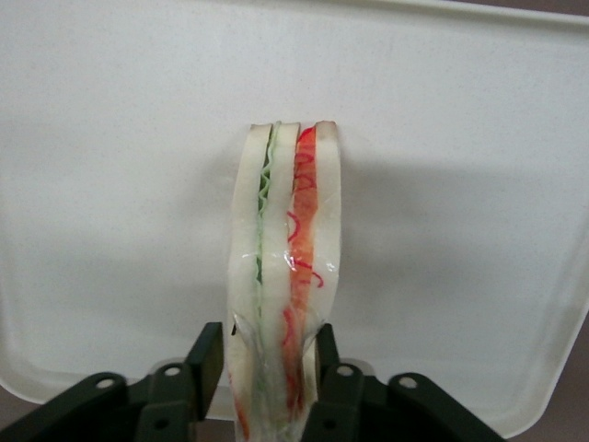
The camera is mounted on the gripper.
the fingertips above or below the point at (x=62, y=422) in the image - above
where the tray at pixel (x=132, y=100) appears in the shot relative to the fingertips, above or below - above
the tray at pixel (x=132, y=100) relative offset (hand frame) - left by 7.6 centimetres / up by 11.3 centimetres / forward by 4.7 centimetres
